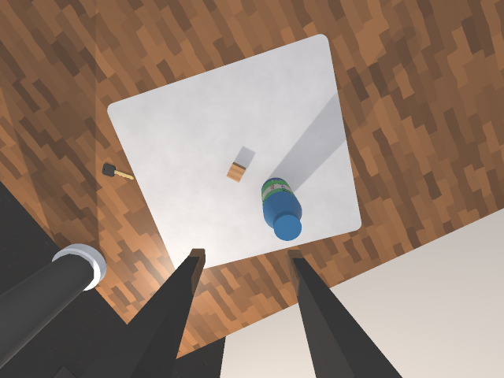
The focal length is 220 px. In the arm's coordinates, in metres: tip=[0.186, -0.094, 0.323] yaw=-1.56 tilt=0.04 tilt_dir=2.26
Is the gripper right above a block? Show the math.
Block: pixel (235, 172)
Where the gripper would land: (252, 178)
Error right in the picture ≈ -0.026 m
Error up in the picture ≈ 0.015 m
Picture right, in the arm's axes = (cos(yaw), sin(yaw)) = (cos(-1.56), sin(-1.56)) = (0.011, -1.000)
Picture up, in the arm's axes = (-sin(yaw), cos(yaw)) = (1.000, 0.011)
Move = error right × picture right + error up × picture up = -0.026 × (0.011, -1.000) + 0.015 × (1.000, 0.011) = (0.015, 0.026) m
New position = tip + move = (0.186, -0.094) + (0.015, 0.026) = (0.201, -0.068) m
Distance to move = √(0.015² + 0.026²) = 0.030 m
Lined up (within 0.02 m)? 0.030 ≥ 0.02, so no
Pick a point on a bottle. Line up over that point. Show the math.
Bottle: pixel (281, 209)
Where the gripper would land: (252, 178)
Error right in the picture ≈ 0.036 m
Error up in the picture ≈ -0.006 m
Picture right, in the arm's axes = (cos(yaw), sin(yaw)) = (cos(-1.56), sin(-1.56)) = (0.011, -1.000)
Picture up, in the arm's axes = (-sin(yaw), cos(yaw)) = (1.000, 0.011)
Move = error right × picture right + error up × picture up = 0.036 × (0.011, -1.000) + (-0.006) × (1.000, 0.011) = (-0.006, -0.036) m
New position = tip + move = (0.186, -0.094) + (-0.006, -0.036) = (0.180, -0.130) m
Distance to move = √((-0.006)² + (-0.036)²) = 0.036 m
Lined up already (within 0.02 m)? 0.036 ≥ 0.02, so no
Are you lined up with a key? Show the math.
Key: pixel (113, 172)
Where the gripper would land: (252, 178)
Error right in the picture ≈ -0.236 m
Error up in the picture ≈ 0.006 m
Picture right, in the arm's axes = (cos(yaw), sin(yaw)) = (cos(-1.56), sin(-1.56)) = (0.011, -1.000)
Picture up, in the arm's axes = (-sin(yaw), cos(yaw)) = (1.000, 0.011)
Move = error right × picture right + error up × picture up = -0.236 × (0.011, -1.000) + 0.006 × (1.000, 0.011) = (0.003, 0.236) m
New position = tip + move = (0.186, -0.094) + (0.003, 0.236) = (0.189, 0.142) m
Distance to move = √(0.003² + 0.236²) = 0.236 m
Lined up (within 0.02 m)? 0.236 ≥ 0.02, so no
